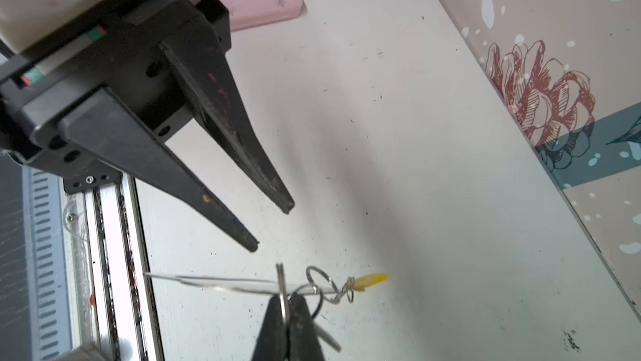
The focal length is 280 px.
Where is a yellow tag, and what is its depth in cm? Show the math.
Pixel: (368, 280)
Endpoints: (352, 288), (385, 273)
Size in the image = sqrt((385 - 352)^2 + (288 - 273)^2) = 36 px
Real size ≈ 5.5 cm
Depth = focal length * real size / size in the image = 280 * 5.5 / 36 = 42.8 cm
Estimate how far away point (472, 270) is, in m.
0.448
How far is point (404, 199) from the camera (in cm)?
47.3
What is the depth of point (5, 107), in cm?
9.5
